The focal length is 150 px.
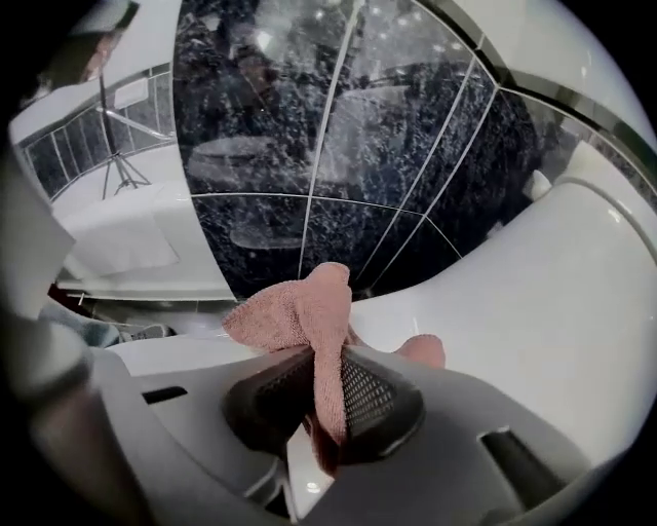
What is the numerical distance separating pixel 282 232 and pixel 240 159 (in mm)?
174

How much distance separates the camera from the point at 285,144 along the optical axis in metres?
0.20

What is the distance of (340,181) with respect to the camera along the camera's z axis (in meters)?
0.28

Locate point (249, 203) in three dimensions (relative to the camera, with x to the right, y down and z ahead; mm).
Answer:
(-152, -118, 265)

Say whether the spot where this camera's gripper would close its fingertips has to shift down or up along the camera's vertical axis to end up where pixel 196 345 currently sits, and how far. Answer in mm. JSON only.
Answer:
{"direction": "down", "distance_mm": 20}

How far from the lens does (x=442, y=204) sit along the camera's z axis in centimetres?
34.3

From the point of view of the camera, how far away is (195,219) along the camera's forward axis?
0.25m

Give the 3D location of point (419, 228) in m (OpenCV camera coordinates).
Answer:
(0.275, -0.115, 0.431)

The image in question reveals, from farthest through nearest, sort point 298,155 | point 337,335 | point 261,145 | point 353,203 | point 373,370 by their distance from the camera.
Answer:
1. point 353,203
2. point 298,155
3. point 261,145
4. point 337,335
5. point 373,370

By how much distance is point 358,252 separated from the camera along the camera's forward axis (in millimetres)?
468

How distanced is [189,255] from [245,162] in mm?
295

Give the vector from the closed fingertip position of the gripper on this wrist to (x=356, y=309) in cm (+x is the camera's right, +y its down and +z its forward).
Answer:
(4.2, 0.4, 9.0)

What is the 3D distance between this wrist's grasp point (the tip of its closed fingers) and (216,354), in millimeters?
96

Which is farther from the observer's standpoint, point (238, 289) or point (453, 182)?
point (238, 289)

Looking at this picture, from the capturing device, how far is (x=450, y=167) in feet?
0.93

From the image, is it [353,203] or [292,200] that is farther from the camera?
[353,203]

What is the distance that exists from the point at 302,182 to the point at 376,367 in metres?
0.29

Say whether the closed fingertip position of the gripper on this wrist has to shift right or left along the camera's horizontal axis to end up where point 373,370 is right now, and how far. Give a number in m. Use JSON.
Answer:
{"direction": "right", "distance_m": 0.029}

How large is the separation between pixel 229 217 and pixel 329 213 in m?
0.21

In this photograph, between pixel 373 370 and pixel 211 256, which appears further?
pixel 211 256

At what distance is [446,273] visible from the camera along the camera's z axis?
0.21m

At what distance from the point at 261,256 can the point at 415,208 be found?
16.84 inches

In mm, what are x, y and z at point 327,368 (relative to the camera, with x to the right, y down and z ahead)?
(-1, 70, 95)

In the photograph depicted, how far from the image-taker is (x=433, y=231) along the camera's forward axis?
1.257 feet

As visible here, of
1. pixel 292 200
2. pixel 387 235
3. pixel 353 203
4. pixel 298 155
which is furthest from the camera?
pixel 387 235

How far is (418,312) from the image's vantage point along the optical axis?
214 millimetres

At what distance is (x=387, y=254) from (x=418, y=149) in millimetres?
337
